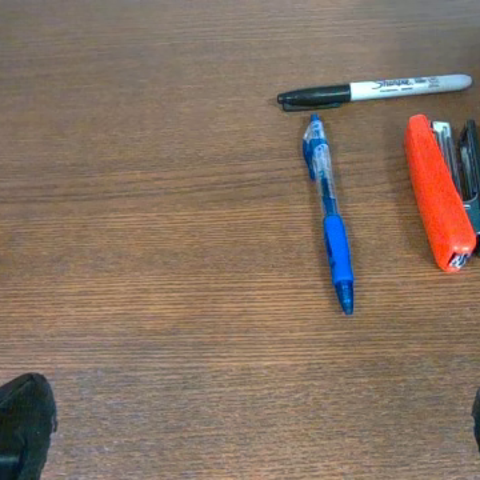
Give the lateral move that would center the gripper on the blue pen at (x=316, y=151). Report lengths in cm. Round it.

3 right

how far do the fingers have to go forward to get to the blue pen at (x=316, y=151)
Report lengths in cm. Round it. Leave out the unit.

20

